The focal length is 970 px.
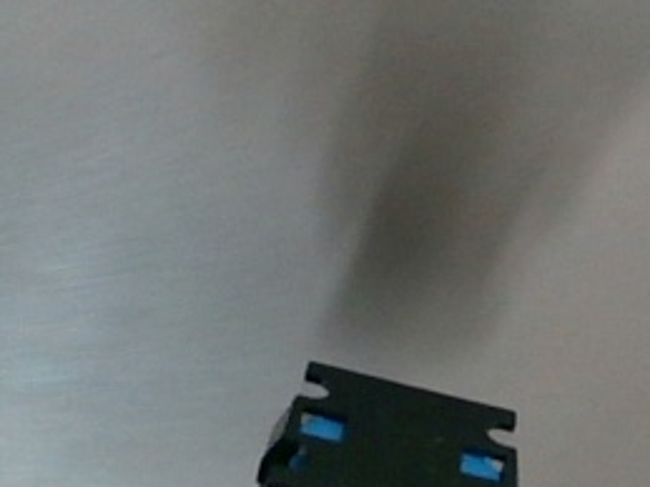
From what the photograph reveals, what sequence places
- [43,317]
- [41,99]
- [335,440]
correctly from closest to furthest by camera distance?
[335,440] → [41,99] → [43,317]

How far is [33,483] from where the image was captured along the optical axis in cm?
23.5

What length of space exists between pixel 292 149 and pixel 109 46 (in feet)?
0.13

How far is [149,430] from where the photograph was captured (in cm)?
22.9

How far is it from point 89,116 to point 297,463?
0.301 ft

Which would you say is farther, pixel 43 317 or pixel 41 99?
pixel 43 317

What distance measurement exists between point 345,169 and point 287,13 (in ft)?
0.11

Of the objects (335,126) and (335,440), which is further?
(335,126)

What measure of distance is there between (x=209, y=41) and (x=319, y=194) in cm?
3.8

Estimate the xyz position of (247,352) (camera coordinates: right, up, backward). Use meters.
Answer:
(-0.017, -0.024, -0.219)

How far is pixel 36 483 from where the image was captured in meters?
0.23

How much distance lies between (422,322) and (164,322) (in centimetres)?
5.7

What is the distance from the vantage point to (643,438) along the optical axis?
0.769 ft

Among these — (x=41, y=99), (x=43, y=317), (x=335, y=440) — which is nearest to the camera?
(x=335, y=440)

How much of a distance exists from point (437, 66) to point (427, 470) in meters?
0.09

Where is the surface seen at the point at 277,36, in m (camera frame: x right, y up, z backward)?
(-0.009, 0.039, -0.185)

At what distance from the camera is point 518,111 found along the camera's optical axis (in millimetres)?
193

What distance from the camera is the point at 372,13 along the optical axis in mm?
183

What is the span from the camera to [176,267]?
20.9 cm

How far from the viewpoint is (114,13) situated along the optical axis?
0.18m

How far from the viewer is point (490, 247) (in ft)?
0.68

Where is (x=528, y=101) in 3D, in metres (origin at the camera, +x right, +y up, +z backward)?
(0.041, 0.028, -0.192)
